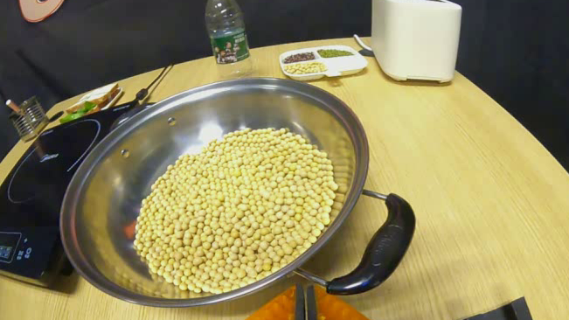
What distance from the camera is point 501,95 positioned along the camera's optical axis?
0.640 meters

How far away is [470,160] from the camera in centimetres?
25.7

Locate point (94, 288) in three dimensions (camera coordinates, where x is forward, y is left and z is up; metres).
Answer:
(0.193, 0.184, -0.135)

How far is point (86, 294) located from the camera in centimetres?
18.7

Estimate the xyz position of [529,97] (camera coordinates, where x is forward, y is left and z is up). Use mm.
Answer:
(539, -680, 212)

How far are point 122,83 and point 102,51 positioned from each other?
19.4cm

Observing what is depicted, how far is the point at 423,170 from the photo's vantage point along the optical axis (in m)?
0.259

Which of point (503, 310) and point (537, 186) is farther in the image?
point (537, 186)

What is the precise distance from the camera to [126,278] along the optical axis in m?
0.167

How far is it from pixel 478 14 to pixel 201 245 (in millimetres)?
965

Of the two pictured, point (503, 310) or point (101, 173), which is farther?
point (101, 173)

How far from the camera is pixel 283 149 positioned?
27.3 centimetres

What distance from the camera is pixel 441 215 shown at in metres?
0.211

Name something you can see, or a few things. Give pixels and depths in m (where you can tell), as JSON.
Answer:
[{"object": "divided dish", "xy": [322, 61], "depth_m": 0.488}, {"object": "wire basket", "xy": [25, 118]}, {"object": "wide steel pot", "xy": [117, 198], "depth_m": 0.244}, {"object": "white toaster", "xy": [416, 34], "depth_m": 0.345}, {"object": "black induction cooktop", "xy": [34, 190]}, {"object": "water bottle", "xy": [225, 28]}]

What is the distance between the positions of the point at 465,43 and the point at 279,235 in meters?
0.883

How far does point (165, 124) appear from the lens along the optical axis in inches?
11.69

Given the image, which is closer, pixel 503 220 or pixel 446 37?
pixel 503 220

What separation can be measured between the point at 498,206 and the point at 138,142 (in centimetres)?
37.8
